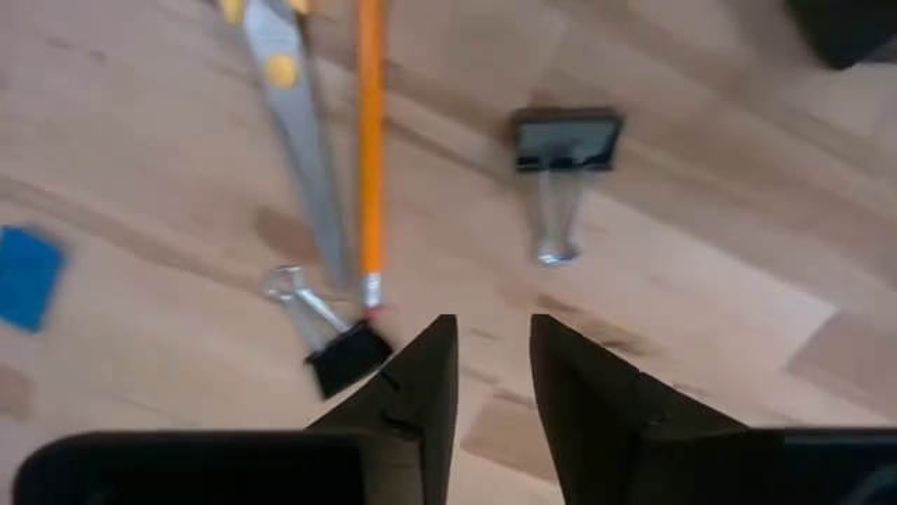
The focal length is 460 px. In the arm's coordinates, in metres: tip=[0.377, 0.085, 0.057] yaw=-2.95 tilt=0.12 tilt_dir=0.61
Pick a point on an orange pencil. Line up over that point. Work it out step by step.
Orange pencil: at (367, 140)
Going straight down, the gripper lands at: (505, 237)
Error right in the image ≈ -0.047 m
Error up in the image ≈ 0.035 m
Image right, in the arm's axes = (cos(yaw), sin(yaw)) = (cos(-2.95), sin(-2.95)) = (-0.982, -0.190)
Image up, in the arm's axes = (-sin(yaw), cos(yaw)) = (0.190, -0.982)
Move = error right × image right + error up × image up = -0.047 × (-0.982, -0.190) + 0.035 × (0.190, -0.982) = (0.053, -0.025) m
New position = tip + move = (0.377, 0.085) + (0.053, -0.025) = (0.430, 0.060) m
Length of the move = √(0.053² + (-0.025)²) = 0.059 m
Lined up to begin with (within 0.02 m)? 0.059 ≥ 0.02, so no
